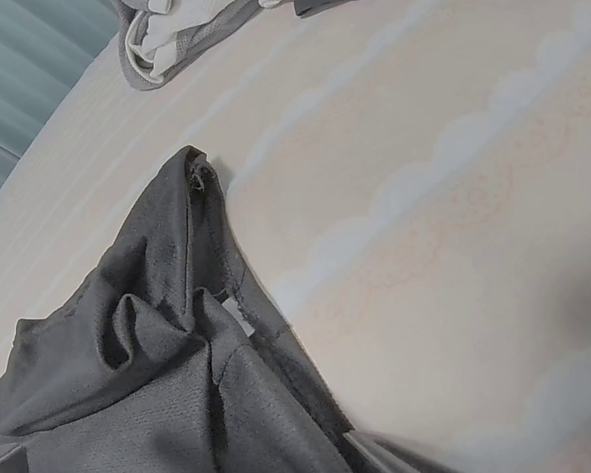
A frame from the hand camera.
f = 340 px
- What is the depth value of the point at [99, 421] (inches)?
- Roughly 4.5in.
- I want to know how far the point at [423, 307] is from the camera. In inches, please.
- Roughly 3.9in.
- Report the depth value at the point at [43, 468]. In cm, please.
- Roughly 11.1cm.
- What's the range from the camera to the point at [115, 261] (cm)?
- Roughly 13.6cm.
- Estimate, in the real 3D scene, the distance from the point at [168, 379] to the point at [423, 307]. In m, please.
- Roughly 0.089m.
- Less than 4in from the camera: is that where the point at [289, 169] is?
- No.
